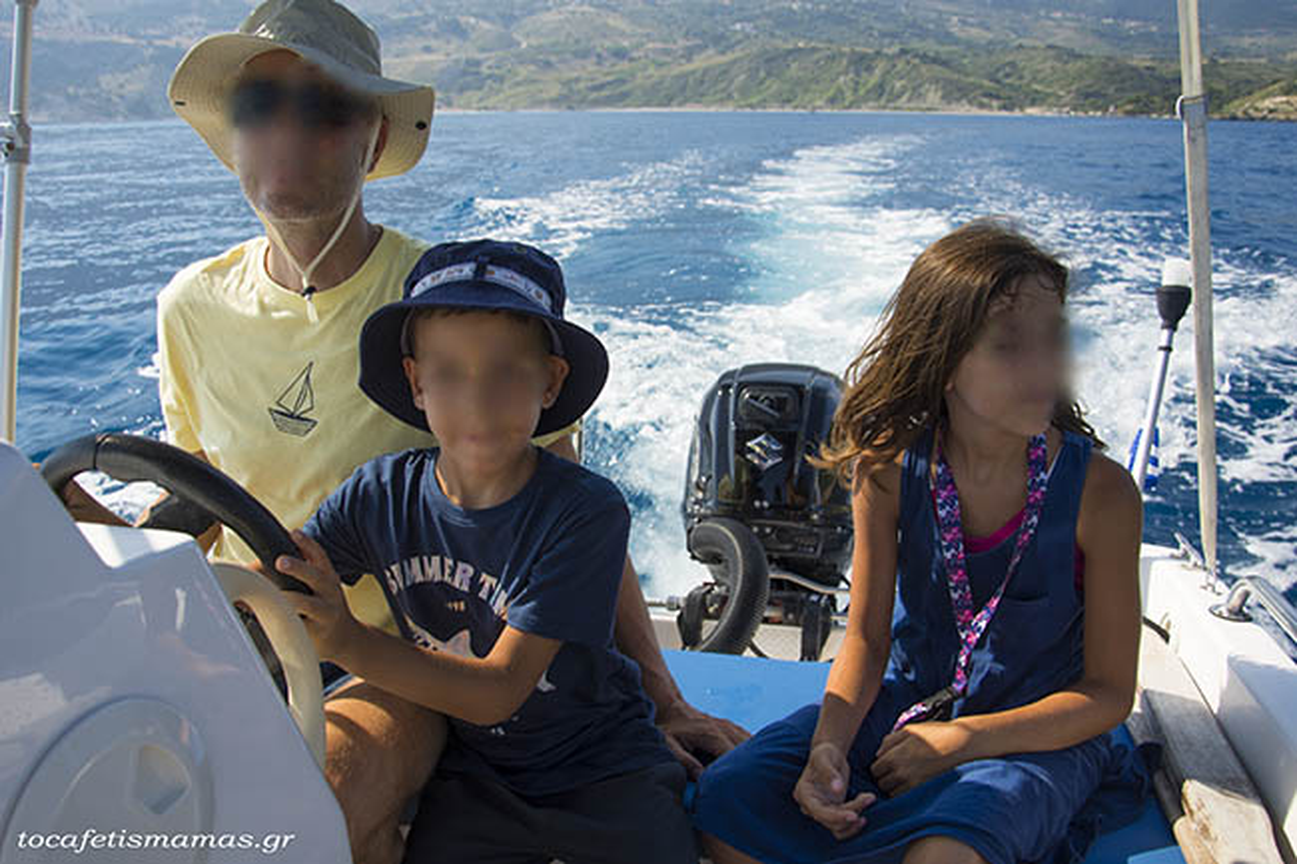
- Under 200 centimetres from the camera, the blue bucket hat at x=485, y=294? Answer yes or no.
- yes
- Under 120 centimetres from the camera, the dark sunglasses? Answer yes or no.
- no
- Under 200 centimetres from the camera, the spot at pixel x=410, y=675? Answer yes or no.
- yes
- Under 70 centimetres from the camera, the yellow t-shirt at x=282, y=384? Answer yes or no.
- no
